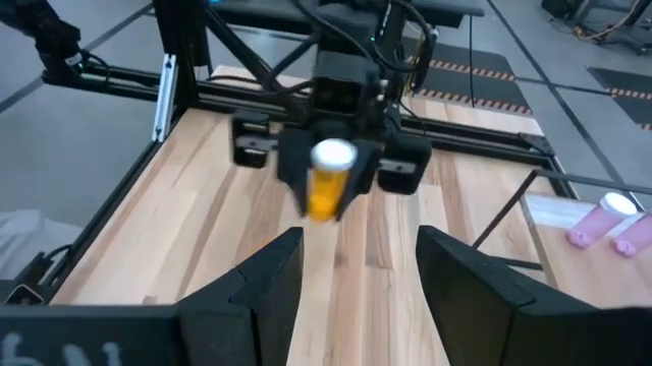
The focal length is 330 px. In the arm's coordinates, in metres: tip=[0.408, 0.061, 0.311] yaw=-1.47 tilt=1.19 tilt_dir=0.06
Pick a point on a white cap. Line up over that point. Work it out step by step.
White cap: pixel (334, 155)
Spot straight below the gripper: below the picture
Error right in the picture: about -0.003 m
Error up in the picture: about 0.109 m
Picture right, in the arm's axes = (cos(yaw), sin(yaw)) = (cos(-1.47), sin(-1.47)) = (0.101, -0.995)
Picture up, in the arm's axes = (-sin(yaw), cos(yaw)) = (0.995, 0.101)
Move = error right * picture right + error up * picture up = -0.003 * (0.101, -0.995) + 0.109 * (0.995, 0.101) = (0.108, 0.014) m
Target = tip + move = (0.408, 0.061) + (0.108, 0.014) = (0.516, 0.075) m
Length of the move = sqrt(0.108^2 + 0.014^2) = 0.109 m
Lined up before the move (within 0.02 m)? 0.109 >= 0.02, so no
